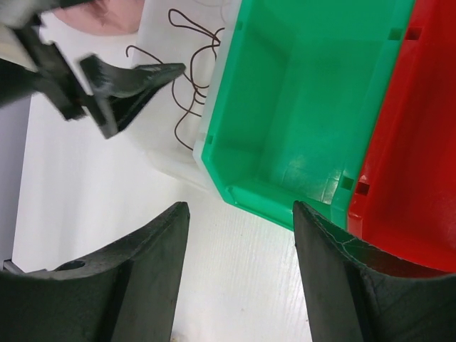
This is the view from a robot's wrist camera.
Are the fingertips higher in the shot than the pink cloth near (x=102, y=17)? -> No.
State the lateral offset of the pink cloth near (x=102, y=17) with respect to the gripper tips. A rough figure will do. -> Left by 8 inches.
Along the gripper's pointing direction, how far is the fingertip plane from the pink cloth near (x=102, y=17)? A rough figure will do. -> 15 inches.
